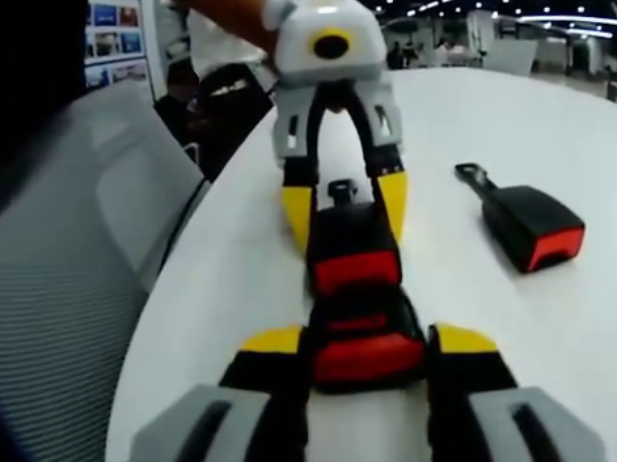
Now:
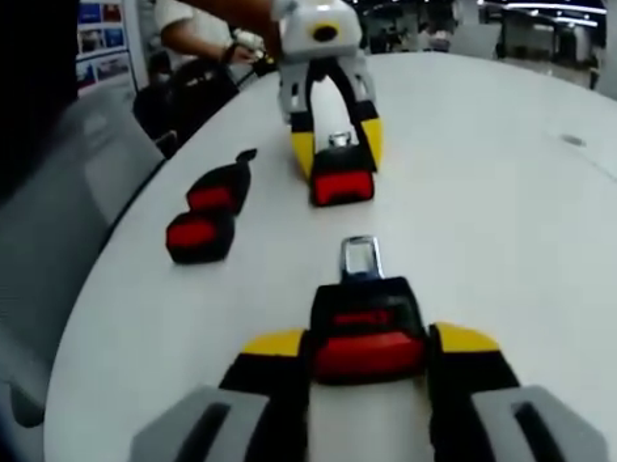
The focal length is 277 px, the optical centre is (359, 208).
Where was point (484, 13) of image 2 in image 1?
[498, 27]
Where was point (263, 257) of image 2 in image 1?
hidden
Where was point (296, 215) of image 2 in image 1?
[495, 284]
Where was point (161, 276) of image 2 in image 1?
hidden
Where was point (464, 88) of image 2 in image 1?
[536, 109]
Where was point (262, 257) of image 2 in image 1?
hidden
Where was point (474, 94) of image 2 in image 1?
[552, 118]
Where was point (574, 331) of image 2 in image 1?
out of view
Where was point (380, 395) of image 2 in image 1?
moved
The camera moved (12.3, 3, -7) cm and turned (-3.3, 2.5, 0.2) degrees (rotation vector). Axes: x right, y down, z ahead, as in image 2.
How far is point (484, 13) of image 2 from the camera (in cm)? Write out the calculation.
Same point in image 1: (498, 27)
Lens distortion: too large to triangulate
Estimated depth: about 439.0 cm
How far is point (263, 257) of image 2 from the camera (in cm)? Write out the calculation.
Same point in image 1: hidden, so can't triangulate
Estimated depth: about 18.1 cm
